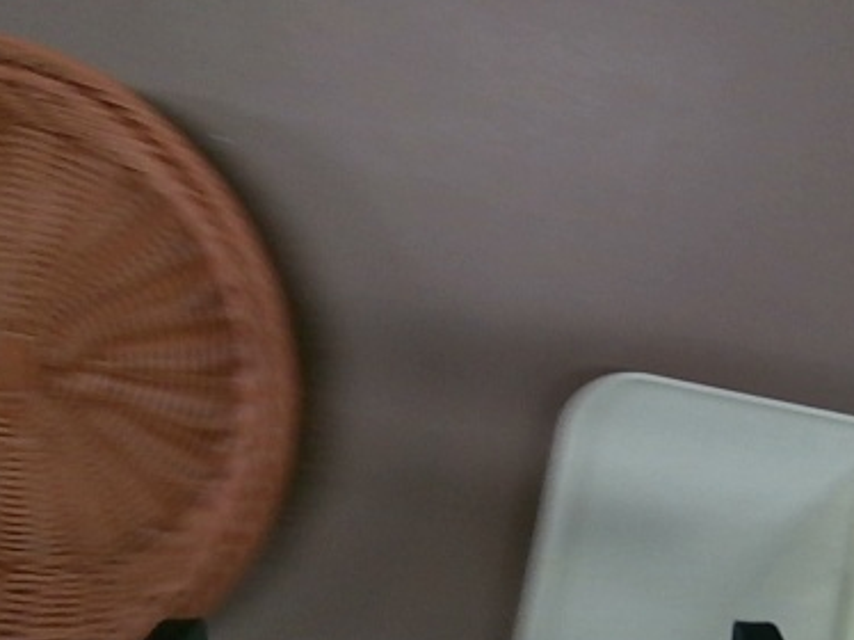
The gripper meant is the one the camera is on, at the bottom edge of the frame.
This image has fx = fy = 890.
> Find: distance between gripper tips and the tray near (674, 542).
28.2 centimetres
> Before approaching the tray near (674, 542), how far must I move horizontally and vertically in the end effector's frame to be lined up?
7.8 centimetres right; 8.6 centimetres down
